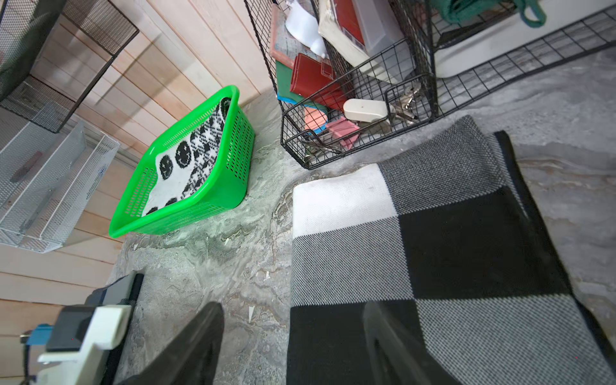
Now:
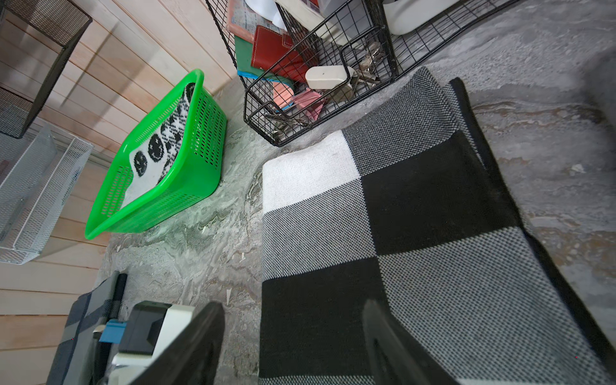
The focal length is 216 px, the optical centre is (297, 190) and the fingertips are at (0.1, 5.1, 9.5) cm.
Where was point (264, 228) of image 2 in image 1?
[294, 251]
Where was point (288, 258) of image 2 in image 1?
[320, 286]
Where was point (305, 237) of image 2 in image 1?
[338, 268]
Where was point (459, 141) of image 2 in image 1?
[506, 197]
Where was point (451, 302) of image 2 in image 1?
[494, 359]
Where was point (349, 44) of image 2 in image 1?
[393, 83]
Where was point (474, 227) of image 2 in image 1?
[521, 287]
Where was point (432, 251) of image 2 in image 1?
[475, 304]
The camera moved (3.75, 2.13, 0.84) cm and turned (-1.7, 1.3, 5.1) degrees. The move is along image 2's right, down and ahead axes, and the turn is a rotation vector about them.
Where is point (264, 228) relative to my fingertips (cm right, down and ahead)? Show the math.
Match in image 1: (294, 251)
Lens distortion: small
Without the rotation = (294, 251) rotated by (1.7, -1.3, -5.1) degrees = (294, 244)
Parallax in x = 294 - 264 = 30 px
Pixels from centre = 294 - 297 = -3 px
Depth = (focal length × move right - pixels from centre × move ahead) / parallax = (216 × 3.75 - (-3) × 0.84) / 30 = (810 - (-2.52)) / 30 = 812.52 / 30 = 27.1 cm
Right of the camera ≈ -4.1 cm
Down from the camera ≈ 4.4 cm
Offset = (right, down, depth) - fingertips = (-4.1, 4.4, 27.1) - (0.1, 5.1, 9.5) = (-4.2, -0.7, 17.6) cm
Between the fingers? no
